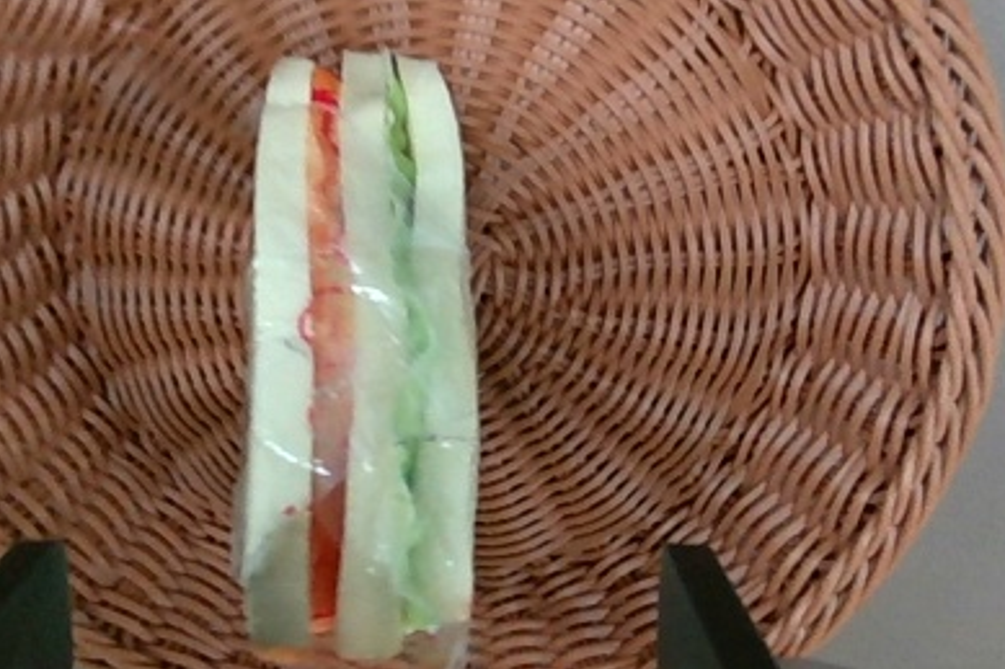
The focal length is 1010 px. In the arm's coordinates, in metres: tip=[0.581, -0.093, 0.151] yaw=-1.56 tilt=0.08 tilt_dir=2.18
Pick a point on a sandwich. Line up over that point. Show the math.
Sandwich: pixel (357, 355)
Going straight down, the gripper lands at: (396, 460)
Gap right in the picture ≈ -0.009 m
Gap up in the picture ≈ 0.017 m
Picture right, in the arm's axes = (cos(yaw), sin(yaw)) = (cos(-1.56), sin(-1.56)) = (0.011, -1.000)
Picture up, in the arm's axes = (-sin(yaw), cos(yaw)) = (1.000, 0.011)
Move = gap right * picture right + gap up * picture up = -0.009 * (0.011, -1.000) + 0.017 * (1.000, 0.011) = (0.017, 0.009) m
New position = tip + move = (0.581, -0.093) + (0.017, 0.009) = (0.598, -0.084) m
Distance to move = sqrt(0.017^2 + 0.009^2) = 0.019 m
Lined up already (within 0.02 m)? 0.019 < 0.02, so yes
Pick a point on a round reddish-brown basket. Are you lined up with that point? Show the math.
Round reddish-brown basket: pixel (724, 122)
Going straight down, the gripper lands at: (396, 460)
Gap right in the picture ≈ 0.084 m
Gap up in the picture ≈ 0.058 m
Picture right, in the arm's axes = (cos(yaw), sin(yaw)) = (cos(-1.56), sin(-1.56)) = (0.011, -1.000)
Picture up, in the arm's axes = (-sin(yaw), cos(yaw)) = (1.000, 0.011)
Move = gap right * picture right + gap up * picture up = 0.084 * (0.011, -1.000) + 0.058 * (1.000, 0.011) = (0.059, -0.083) m
New position = tip + move = (0.581, -0.093) + (0.059, -0.083) = (0.640, -0.176) m
Distance to move = sqrt(0.059^2 + (-0.083)^2) = 0.102 m
Lined up (within 0.02 m)? 0.102 >= 0.02, so no
